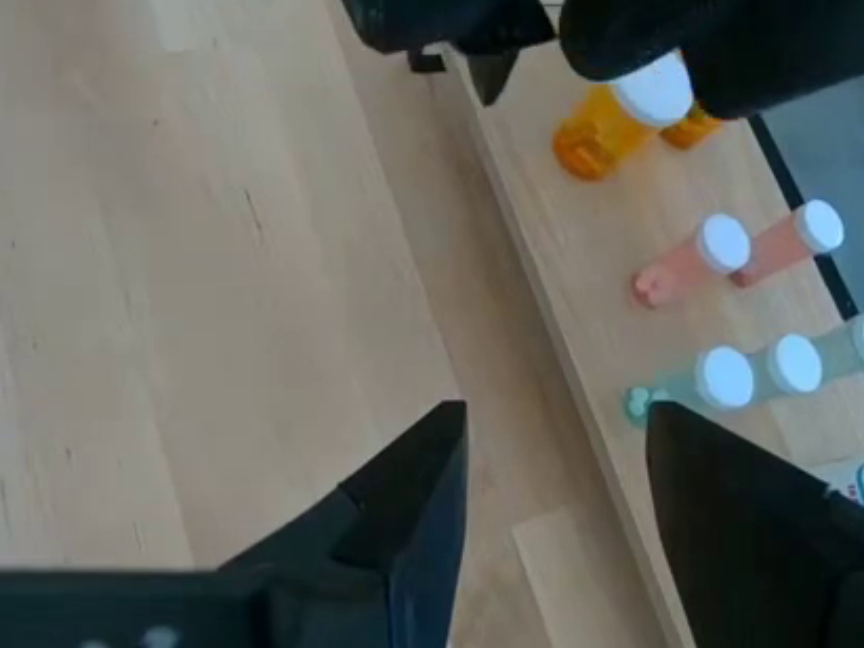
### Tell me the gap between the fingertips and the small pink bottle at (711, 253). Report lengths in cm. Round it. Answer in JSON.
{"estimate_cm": 23}

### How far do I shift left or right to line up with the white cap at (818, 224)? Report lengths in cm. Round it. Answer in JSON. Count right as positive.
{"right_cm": 16}

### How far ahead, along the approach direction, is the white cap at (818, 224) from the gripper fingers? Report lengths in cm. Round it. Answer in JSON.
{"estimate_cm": 24}

